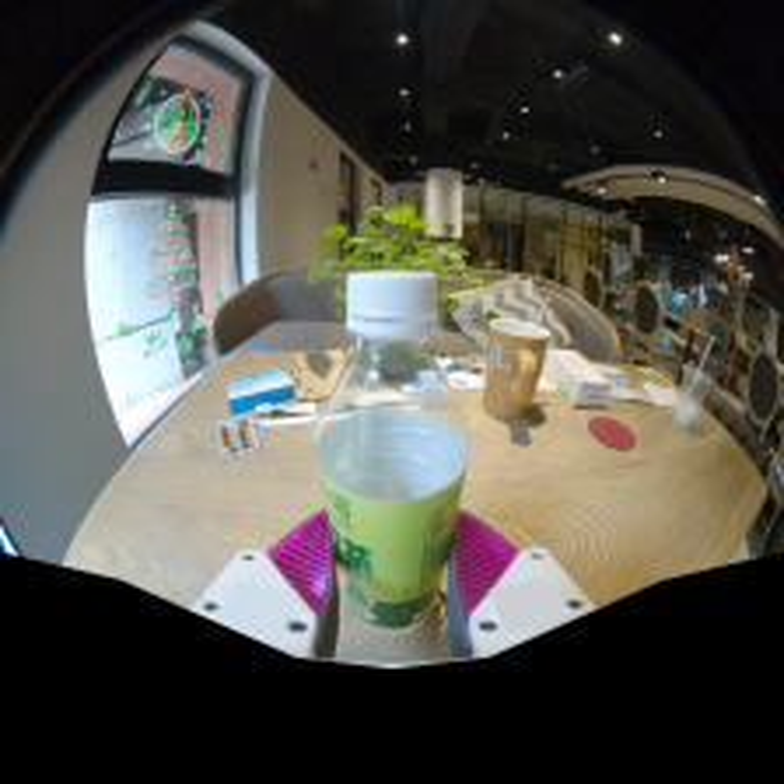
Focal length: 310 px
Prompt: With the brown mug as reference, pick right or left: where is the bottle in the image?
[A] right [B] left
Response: B

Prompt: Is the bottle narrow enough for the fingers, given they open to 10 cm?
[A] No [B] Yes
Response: B

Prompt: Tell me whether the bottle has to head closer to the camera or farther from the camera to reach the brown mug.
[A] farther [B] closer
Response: A

